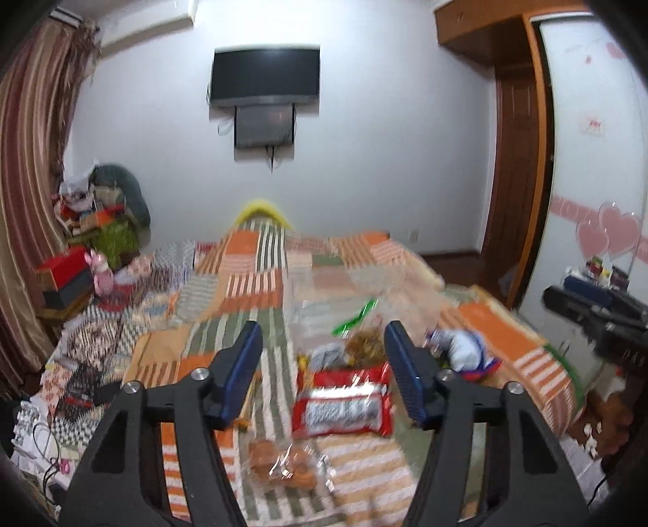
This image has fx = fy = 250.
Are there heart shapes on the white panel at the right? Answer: Yes, there are pink hearts on it.
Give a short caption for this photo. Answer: Robot gripper over snacks on a patchwork bed
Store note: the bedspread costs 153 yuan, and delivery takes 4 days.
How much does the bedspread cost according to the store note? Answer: 153 yuan
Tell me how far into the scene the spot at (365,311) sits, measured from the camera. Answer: 34 centimetres
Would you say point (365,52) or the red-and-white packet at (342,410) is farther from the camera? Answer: Point (365,52)
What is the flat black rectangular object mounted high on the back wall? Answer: It is a flat-screen television.
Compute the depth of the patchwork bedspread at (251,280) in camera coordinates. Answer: 73 centimetres
